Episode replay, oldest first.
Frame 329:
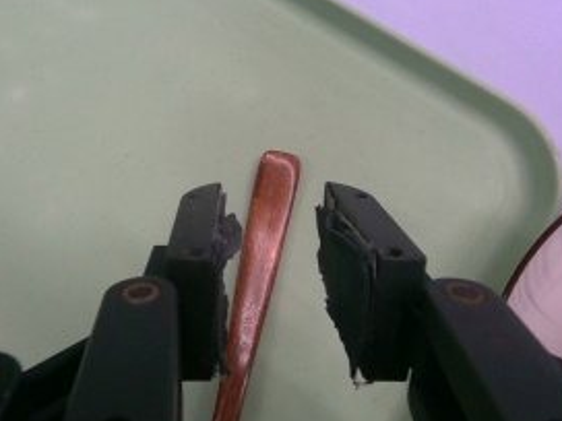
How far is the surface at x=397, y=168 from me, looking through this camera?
About 18.1 cm.

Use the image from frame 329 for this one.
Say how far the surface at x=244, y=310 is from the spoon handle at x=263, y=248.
About 2.4 cm.

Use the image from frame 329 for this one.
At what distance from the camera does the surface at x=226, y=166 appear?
About 17.9 cm.

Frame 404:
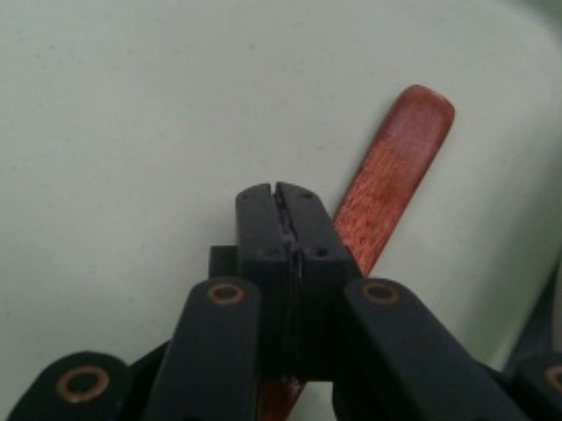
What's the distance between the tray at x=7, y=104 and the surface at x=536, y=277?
About 14.9 cm.

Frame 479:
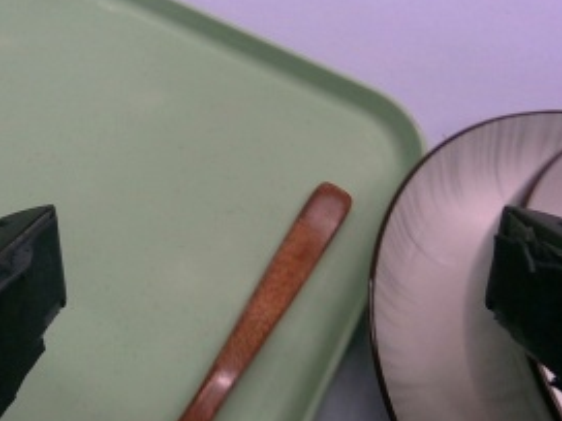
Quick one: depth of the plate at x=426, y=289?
About 16.9 cm.

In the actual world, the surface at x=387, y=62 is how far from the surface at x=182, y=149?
About 11.7 cm.

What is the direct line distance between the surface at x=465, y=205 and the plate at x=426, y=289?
About 4.0 cm.

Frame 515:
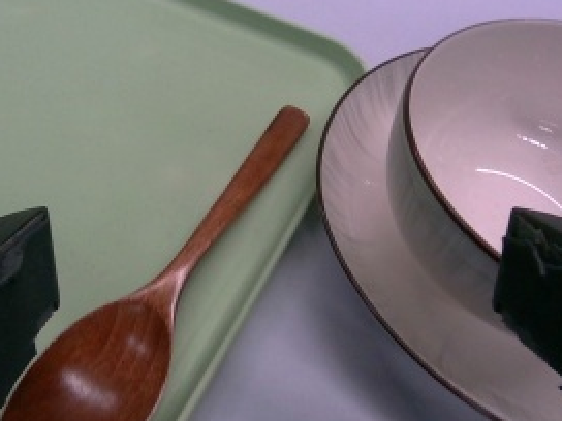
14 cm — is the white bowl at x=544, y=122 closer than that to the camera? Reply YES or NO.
NO.

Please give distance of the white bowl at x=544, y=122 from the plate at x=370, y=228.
About 7.4 cm.

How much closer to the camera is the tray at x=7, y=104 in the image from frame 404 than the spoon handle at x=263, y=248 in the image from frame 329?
4.8 cm.

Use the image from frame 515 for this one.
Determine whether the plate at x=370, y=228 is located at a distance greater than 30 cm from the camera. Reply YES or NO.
NO.

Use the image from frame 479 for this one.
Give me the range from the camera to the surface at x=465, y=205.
About 18.5 cm.

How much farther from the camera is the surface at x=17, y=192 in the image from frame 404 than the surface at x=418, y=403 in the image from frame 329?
3.9 cm.

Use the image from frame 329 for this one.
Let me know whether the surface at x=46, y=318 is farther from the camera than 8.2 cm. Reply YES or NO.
YES.

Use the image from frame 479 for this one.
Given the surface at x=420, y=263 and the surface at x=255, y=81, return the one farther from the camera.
The surface at x=255, y=81.

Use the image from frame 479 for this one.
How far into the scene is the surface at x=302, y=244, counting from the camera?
About 17.2 cm.

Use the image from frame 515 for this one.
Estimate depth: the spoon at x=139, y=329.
About 14.7 cm.

